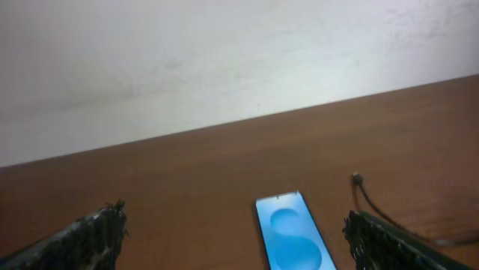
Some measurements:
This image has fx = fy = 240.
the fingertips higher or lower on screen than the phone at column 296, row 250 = higher
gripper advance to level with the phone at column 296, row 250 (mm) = 140
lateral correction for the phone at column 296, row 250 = right
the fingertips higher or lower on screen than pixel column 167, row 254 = higher
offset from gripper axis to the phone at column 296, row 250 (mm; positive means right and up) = [71, -191]
